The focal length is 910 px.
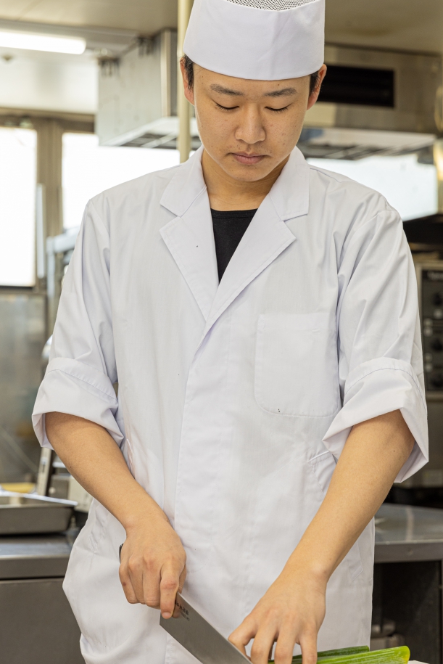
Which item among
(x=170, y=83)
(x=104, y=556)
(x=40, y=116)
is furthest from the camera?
(x=40, y=116)

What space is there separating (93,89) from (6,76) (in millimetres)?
481

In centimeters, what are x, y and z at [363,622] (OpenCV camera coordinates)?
(18, 37, 118)

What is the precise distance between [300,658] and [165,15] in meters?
3.02

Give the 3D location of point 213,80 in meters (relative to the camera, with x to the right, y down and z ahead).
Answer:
(-0.01, -0.31, 1.13)

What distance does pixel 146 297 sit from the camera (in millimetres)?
1206

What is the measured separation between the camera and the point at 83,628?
1215 mm

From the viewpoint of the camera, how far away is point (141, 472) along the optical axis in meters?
1.19

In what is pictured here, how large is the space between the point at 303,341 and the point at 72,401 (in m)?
0.30

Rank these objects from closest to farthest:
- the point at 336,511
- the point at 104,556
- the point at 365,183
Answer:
the point at 336,511 → the point at 104,556 → the point at 365,183

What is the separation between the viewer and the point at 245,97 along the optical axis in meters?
1.12

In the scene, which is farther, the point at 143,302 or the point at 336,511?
the point at 143,302

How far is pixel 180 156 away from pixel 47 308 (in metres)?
2.82

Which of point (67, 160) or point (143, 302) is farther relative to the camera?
point (67, 160)

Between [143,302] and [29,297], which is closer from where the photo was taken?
[143,302]

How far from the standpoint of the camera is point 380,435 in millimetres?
1055

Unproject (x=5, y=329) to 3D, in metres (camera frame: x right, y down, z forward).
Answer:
(-1.12, -0.01, 4.74)

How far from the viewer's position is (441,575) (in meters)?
1.82

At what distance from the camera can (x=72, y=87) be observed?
4764 mm

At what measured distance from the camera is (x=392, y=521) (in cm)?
214

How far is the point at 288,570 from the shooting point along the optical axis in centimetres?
97

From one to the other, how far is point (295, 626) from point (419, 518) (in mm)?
1396

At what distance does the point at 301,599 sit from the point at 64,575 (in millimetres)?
832
